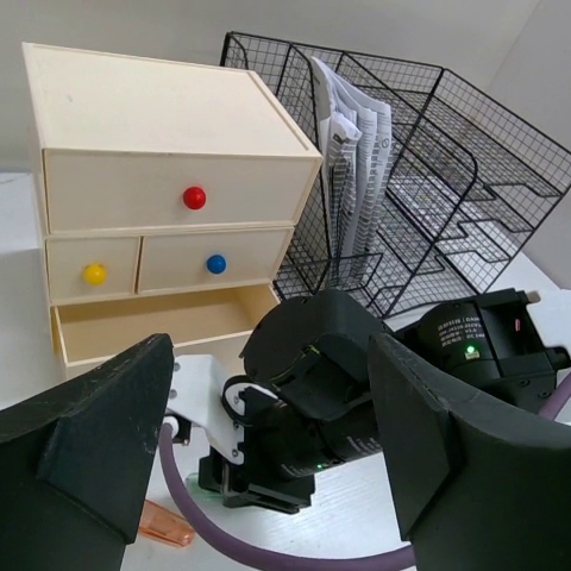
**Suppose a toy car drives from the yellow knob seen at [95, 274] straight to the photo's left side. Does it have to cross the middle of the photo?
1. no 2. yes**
1. no

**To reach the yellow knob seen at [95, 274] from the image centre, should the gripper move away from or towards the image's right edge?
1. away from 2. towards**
1. away from

